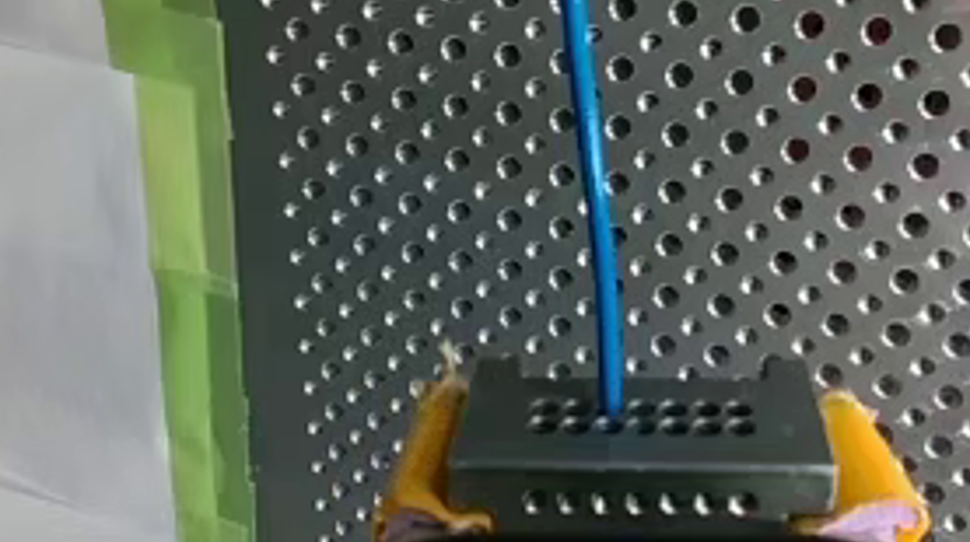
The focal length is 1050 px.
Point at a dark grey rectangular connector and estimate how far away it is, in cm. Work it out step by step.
Location: (709, 459)
Edges: (453, 445), (828, 445)
Size in pixels = 828 - 453 = 375 px
Actual size ≈ 4.0 cm
Depth = focal length * actual size / size in pixels = 1050 * 4.0 / 375 = 11.2 cm
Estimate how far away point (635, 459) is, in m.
0.110
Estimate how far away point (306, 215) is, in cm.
40.7
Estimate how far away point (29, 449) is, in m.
0.526
